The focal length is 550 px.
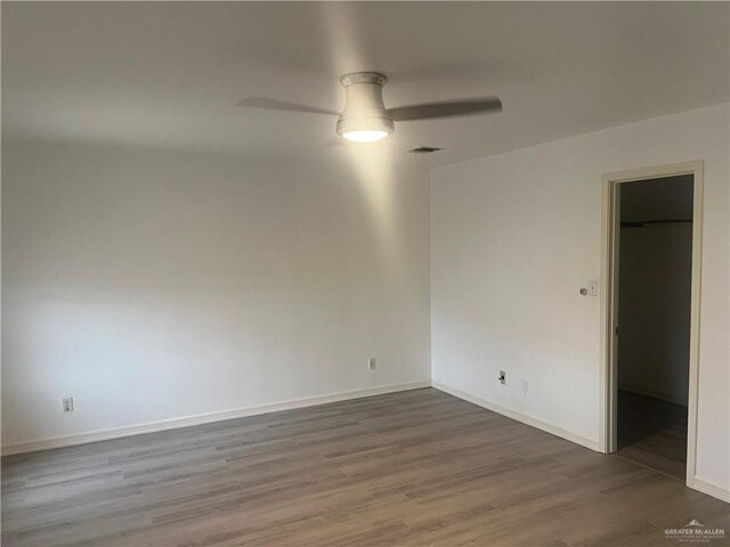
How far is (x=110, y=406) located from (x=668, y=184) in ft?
16.7

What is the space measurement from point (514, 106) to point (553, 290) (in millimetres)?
1709

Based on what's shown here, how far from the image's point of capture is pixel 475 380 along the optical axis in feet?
17.4

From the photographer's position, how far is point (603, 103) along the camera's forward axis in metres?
3.18

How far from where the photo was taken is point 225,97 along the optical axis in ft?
9.62

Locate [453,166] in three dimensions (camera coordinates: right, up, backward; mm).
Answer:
(875, 1056, -5410)

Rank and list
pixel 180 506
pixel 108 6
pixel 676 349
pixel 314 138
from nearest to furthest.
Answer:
pixel 108 6, pixel 180 506, pixel 314 138, pixel 676 349

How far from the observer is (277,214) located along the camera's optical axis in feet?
16.5

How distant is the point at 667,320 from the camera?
5316mm

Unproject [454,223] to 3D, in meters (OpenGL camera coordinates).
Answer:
(0.89, 0.50, -5.46)

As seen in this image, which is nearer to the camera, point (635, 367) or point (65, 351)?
point (65, 351)

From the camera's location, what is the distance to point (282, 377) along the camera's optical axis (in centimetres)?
515

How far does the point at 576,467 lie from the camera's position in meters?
3.76

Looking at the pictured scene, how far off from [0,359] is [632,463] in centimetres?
466

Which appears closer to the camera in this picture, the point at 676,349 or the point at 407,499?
the point at 407,499

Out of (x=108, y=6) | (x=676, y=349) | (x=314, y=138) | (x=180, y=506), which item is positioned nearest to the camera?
(x=108, y=6)

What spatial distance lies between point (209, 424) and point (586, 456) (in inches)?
121

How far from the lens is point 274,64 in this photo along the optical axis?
2.42m

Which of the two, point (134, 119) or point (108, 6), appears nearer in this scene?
point (108, 6)

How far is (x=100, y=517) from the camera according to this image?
10.4ft

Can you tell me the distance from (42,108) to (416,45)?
226 centimetres

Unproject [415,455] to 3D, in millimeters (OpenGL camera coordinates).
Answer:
(373, -1337, -4016)

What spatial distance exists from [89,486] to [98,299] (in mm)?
1482
